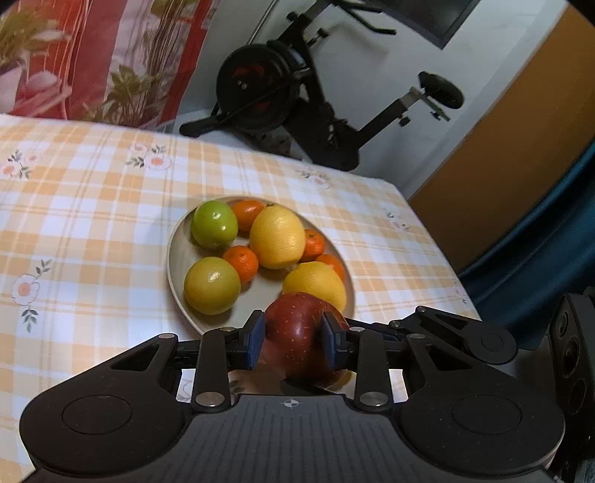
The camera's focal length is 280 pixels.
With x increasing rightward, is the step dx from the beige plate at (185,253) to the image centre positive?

Yes.

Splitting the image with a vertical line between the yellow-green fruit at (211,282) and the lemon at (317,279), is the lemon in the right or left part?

Right.

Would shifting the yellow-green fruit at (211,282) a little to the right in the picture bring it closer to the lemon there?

Yes.

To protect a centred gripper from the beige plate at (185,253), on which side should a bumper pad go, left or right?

Left.

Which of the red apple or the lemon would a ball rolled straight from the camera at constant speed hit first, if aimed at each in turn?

The red apple.

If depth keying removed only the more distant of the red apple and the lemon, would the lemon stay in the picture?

No.

